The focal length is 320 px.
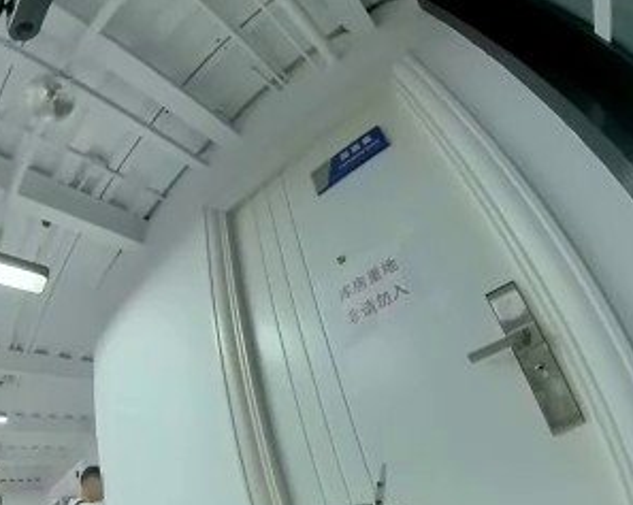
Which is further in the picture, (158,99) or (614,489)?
(158,99)

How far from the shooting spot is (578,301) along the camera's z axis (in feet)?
1.586

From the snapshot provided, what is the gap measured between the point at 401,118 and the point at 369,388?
86.4 cm

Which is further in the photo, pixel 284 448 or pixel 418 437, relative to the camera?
pixel 284 448

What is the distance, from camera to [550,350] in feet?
1.655

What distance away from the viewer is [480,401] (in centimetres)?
56.1

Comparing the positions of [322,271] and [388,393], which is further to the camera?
[322,271]

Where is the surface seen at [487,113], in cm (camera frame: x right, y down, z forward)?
(43.9, -40.5, 81.6)

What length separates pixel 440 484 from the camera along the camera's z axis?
52.9 cm

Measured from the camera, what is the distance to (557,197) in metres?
0.603

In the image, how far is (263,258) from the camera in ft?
3.965

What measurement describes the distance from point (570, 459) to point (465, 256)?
20.12 inches

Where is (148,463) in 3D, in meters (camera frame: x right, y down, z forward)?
(-0.810, 0.872, 1.209)

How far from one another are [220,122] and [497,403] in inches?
67.60

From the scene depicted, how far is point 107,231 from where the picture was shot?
6.383ft

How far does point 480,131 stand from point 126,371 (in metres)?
1.893

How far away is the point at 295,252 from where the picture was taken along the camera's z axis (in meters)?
1.111
